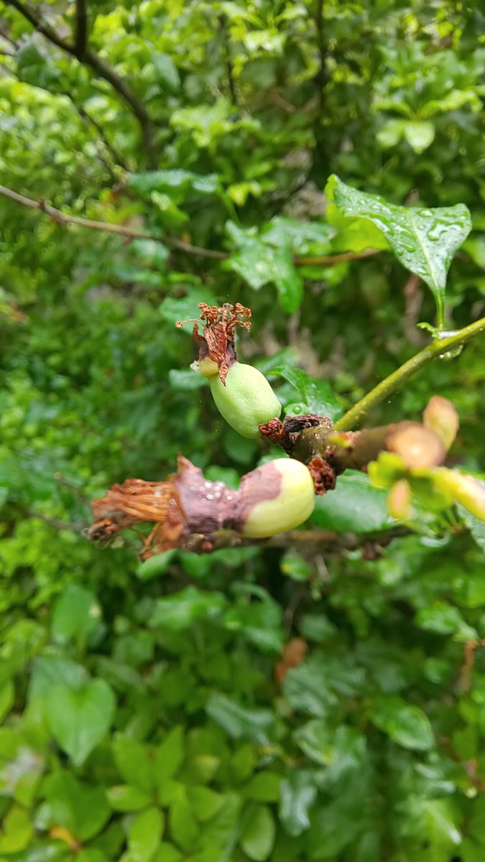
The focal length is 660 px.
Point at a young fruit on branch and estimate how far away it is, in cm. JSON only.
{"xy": [206, 506], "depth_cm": 9.4}
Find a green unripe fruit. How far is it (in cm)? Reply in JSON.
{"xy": [280, 499], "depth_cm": 9.4}
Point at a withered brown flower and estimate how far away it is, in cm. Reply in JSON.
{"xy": [219, 332], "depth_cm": 11.7}
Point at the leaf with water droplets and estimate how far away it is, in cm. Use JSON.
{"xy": [412, 233], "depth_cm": 14.3}
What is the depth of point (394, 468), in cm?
7.9
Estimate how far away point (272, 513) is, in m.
0.094
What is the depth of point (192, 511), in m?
0.093
